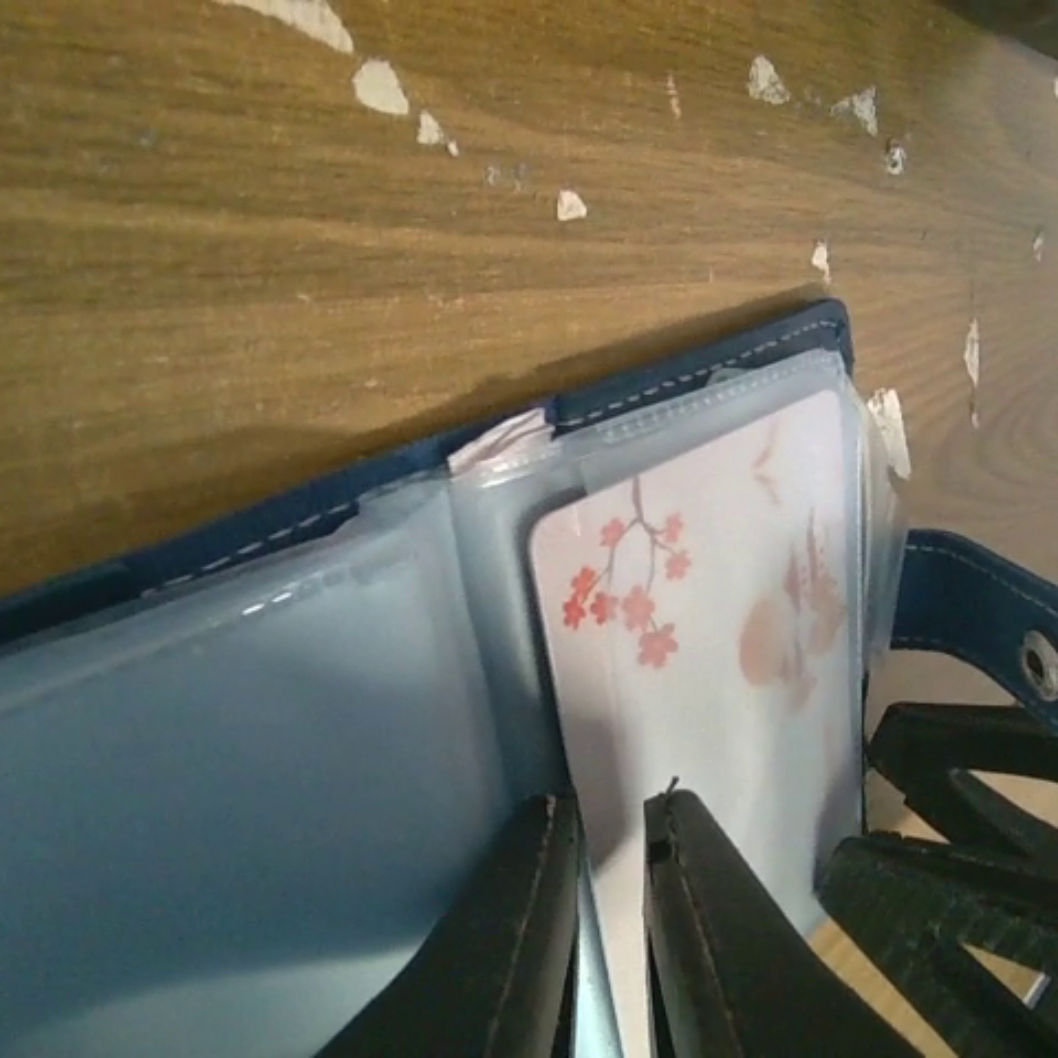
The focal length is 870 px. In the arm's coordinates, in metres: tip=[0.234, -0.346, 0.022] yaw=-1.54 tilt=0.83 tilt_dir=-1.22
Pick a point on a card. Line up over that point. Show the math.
Card: at (699, 583)
Where the gripper would land: (578, 830)
Error right in the image ≈ 0.021 m
Error up in the image ≈ 0.025 m
Image right, in the arm's axes = (cos(yaw), sin(yaw)) = (cos(-1.54), sin(-1.54)) = (0.031, -1.000)
Image up, in the arm's axes = (-sin(yaw), cos(yaw)) = (1.000, 0.031)
Move = error right × image right + error up × image up = 0.021 × (0.031, -1.000) + 0.025 × (1.000, 0.031) = (0.026, -0.020) m
Target = tip + move = (0.234, -0.346) + (0.026, -0.020) = (0.260, -0.366) m
Distance to move = √(0.026² + (-0.020)²) = 0.033 m
Already lined up (within 0.02 m)? 0.033 ≥ 0.02, so no
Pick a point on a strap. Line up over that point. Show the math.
Strap: at (973, 607)
Where the gripper would land: (578, 830)
Error right in the image ≈ 0.068 m
Error up in the image ≈ 0.015 m
Image right, in the arm's axes = (cos(yaw), sin(yaw)) = (cos(-1.54), sin(-1.54)) = (0.031, -1.000)
Image up, in the arm's axes = (-sin(yaw), cos(yaw)) = (1.000, 0.031)
Move = error right × image right + error up × image up = 0.068 × (0.031, -1.000) + 0.015 × (1.000, 0.031) = (0.017, -0.068) m
Target = tip + move = (0.234, -0.346) + (0.017, -0.068) = (0.251, -0.414) m
Distance to move = √(0.017² + (-0.068)²) = 0.070 m
Already lined up (within 0.02 m)? 0.070 ≥ 0.02, so no
